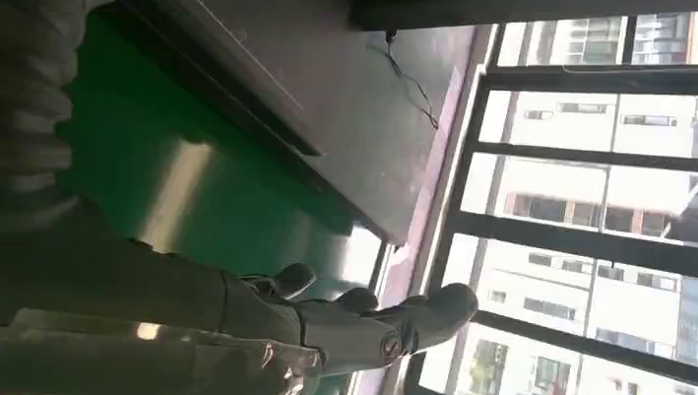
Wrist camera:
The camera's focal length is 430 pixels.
Quick one: depth of the spot at 270,57 (metres)?
Around 0.355 m.
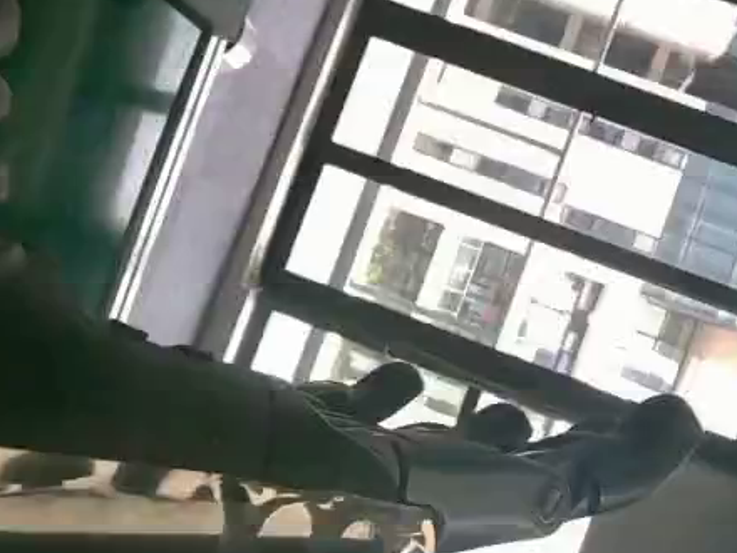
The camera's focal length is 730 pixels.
Quick one: depth of the spot at 401,201 (metres)?
Around 2.865 m.
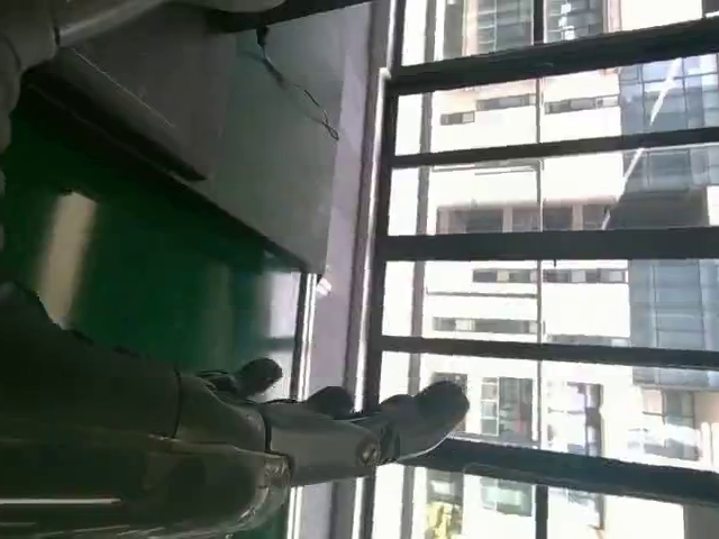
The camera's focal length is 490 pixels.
Quick one: depth of the spot at 79,262 (metres)?
Around 0.418 m.
